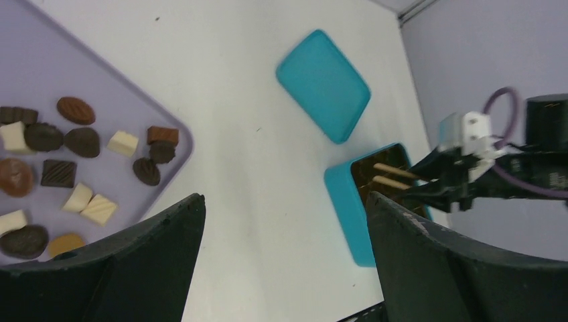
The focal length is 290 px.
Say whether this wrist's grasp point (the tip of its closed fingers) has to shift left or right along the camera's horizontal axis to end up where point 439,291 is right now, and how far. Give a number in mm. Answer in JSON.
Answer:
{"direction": "right", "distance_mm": 42}

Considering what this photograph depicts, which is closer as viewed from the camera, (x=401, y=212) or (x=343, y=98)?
(x=401, y=212)

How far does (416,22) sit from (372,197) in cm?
91.6

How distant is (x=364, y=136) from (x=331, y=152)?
0.110 meters

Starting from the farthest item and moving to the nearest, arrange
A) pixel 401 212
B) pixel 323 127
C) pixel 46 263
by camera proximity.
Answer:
pixel 323 127
pixel 401 212
pixel 46 263

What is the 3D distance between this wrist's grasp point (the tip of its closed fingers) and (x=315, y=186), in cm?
34.2

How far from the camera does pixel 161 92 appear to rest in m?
0.375

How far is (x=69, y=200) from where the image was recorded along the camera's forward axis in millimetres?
270

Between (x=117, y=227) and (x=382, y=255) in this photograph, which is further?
(x=117, y=227)

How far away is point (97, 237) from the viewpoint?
0.970 ft

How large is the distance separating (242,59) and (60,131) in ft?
0.884

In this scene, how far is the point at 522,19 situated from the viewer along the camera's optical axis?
657 millimetres

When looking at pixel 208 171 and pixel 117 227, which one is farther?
pixel 208 171

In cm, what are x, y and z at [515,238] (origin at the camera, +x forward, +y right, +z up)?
(67.1, 53.1, -17.9)

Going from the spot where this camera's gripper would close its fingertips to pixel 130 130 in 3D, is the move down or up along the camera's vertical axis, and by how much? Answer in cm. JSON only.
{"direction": "up", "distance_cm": 5.6}

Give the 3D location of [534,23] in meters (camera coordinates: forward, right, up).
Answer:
(0.640, 0.549, 0.308)

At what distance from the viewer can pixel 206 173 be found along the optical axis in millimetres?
383

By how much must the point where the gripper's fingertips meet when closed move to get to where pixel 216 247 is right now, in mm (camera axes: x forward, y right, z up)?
(218, -89, -90)

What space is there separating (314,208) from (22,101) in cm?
38.6

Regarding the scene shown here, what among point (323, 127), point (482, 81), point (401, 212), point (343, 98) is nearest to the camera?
point (401, 212)

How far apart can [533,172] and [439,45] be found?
607 millimetres

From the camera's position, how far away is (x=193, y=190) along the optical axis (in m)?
0.367

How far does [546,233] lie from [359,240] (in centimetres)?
47.3

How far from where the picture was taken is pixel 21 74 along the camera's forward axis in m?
0.293

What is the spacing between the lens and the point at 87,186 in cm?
30.2

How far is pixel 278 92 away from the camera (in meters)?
0.494

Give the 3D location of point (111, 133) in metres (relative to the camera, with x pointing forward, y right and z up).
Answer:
(0.328, -0.202, 0.032)
